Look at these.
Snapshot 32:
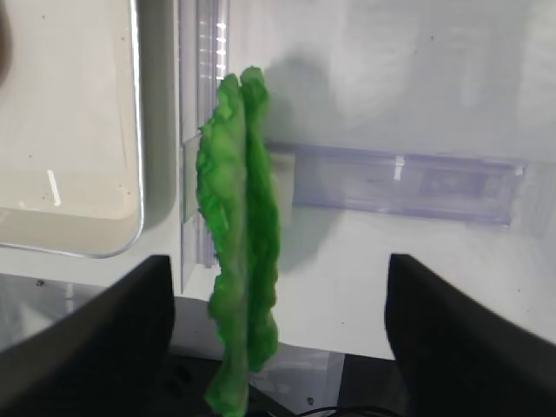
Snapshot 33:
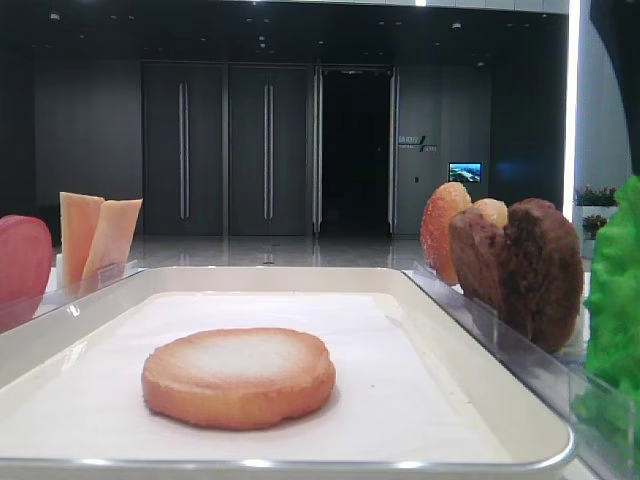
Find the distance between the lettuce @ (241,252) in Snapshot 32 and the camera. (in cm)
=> Estimated at 11.8 centimetres.
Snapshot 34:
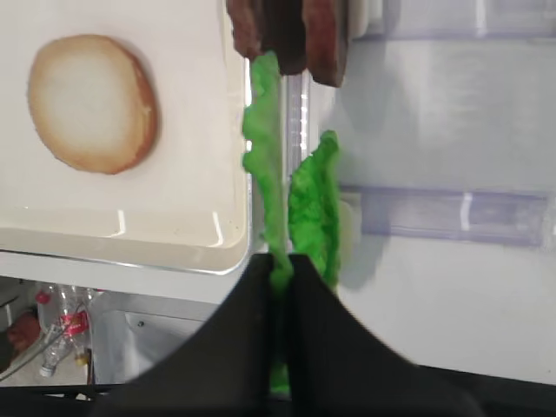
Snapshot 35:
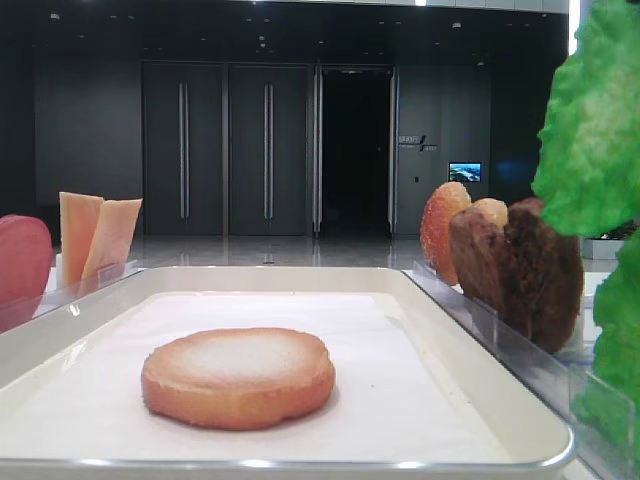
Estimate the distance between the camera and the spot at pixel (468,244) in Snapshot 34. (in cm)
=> Somewhere near 28.2 centimetres.
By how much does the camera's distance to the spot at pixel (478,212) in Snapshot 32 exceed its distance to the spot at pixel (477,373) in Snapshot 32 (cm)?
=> Around 15.0 centimetres deeper.
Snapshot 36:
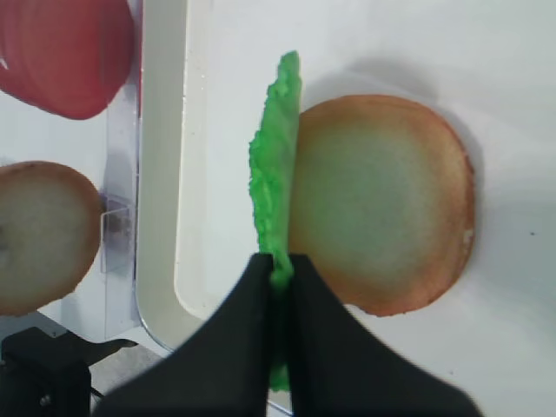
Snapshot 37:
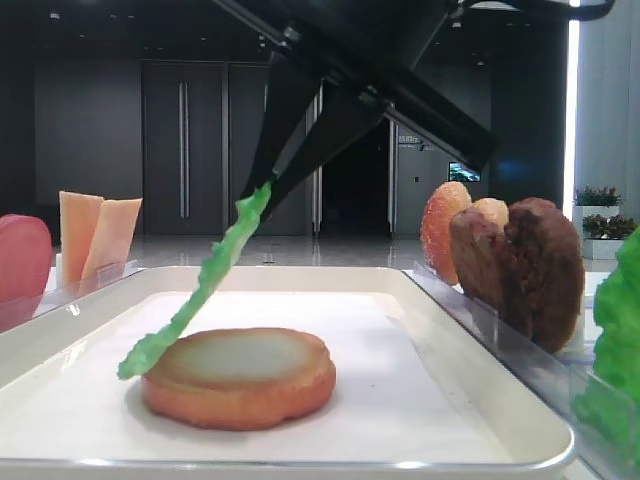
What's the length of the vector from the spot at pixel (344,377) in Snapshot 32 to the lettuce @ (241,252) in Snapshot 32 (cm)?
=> My estimate is 52.2 centimetres.
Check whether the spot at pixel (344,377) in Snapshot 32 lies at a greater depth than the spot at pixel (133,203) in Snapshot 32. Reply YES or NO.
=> YES
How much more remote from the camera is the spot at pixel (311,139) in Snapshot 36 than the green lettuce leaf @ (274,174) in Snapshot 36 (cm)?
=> The spot at pixel (311,139) in Snapshot 36 is 8.0 centimetres farther back.
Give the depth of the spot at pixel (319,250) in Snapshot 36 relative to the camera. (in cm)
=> About 19.5 centimetres.
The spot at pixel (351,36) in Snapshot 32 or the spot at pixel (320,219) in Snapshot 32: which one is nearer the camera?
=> Pretty sure it's the spot at pixel (351,36) in Snapshot 32.
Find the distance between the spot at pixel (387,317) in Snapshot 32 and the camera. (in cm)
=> It's roughly 12.1 centimetres from the lens.
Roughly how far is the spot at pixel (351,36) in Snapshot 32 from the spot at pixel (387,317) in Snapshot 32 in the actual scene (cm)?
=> My estimate is 13.3 centimetres.
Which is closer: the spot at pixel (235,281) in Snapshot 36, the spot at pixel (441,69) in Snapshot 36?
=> The nearer one is the spot at pixel (441,69) in Snapshot 36.
